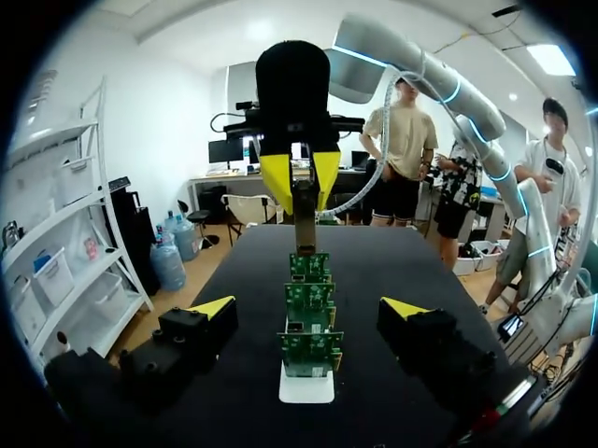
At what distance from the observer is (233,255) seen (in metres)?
0.575

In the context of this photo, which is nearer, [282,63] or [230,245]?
[282,63]

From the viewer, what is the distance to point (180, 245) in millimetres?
1697

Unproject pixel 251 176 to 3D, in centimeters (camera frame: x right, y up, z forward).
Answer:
(-67.2, 62.3, 226.1)

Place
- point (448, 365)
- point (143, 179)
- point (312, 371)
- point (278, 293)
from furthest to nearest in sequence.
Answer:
point (143, 179)
point (278, 293)
point (312, 371)
point (448, 365)

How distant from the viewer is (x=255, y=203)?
157.1 cm

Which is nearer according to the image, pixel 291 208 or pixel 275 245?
pixel 291 208

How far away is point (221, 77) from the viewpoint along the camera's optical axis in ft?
7.467

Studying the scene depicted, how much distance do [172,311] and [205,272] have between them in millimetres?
1865

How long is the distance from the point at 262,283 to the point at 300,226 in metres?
0.375

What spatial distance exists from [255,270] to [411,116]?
1.267 metres

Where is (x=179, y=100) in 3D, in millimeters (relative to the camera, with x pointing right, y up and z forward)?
(-1685, 1694, 1774)

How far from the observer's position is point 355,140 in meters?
2.641

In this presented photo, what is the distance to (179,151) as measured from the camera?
2.033 metres

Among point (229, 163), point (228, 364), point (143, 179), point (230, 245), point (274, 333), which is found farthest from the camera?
point (229, 163)

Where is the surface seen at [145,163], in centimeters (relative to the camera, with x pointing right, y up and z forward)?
(-171.8, 68.5, 147.3)

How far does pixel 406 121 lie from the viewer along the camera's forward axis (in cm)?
101.4

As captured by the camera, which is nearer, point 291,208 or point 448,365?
point 448,365

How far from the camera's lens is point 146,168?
4.930ft

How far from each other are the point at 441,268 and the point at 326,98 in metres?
0.564

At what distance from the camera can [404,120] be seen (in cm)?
101.9

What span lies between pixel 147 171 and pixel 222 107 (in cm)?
166.7

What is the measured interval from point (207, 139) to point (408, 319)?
3.377 metres
